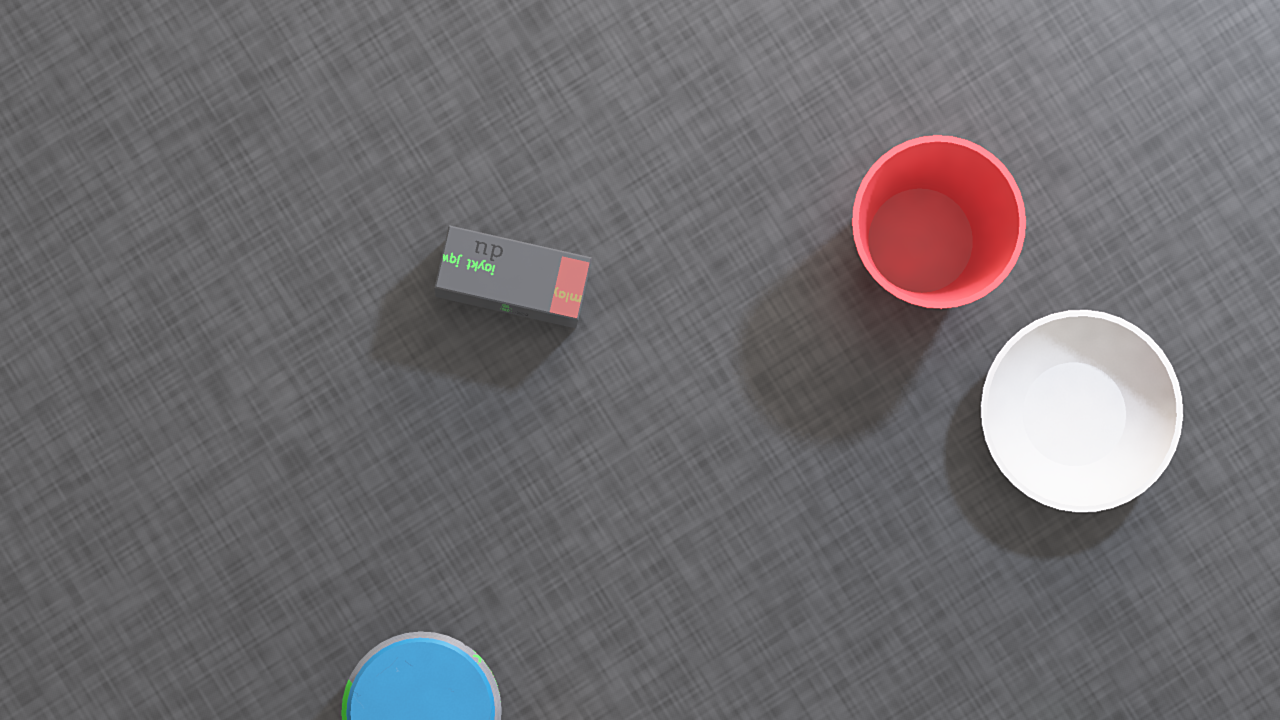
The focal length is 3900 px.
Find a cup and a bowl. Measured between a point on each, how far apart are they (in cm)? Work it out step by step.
Cup: at (939, 221), depth ≈ 198.7 cm
Bowl: at (1082, 411), depth ≈ 198.2 cm
Gap in the image plane ≈ 12.1 cm
Depth gap = 198.7 - 198.2 = 0.5 cm
Distance = sqrt(gap in the image plane^2 + depth gap^2) = sqrt(12.1^2 + 0.5^2) = 12.1 cm
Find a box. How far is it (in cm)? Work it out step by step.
Location: (512, 276)
Opposite edges: (441, 260), (583, 292)
Apparent size = sqrt((583 - 441)^2 + (292 - 260)^2) = 146 px
True size ≈ 7.2 cm
Depth = focal length * true size / apparent size = 3900 * 7.2 / 146 = 192.3 cm
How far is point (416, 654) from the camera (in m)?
1.851
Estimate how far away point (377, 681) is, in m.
1.849
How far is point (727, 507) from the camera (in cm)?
197.5
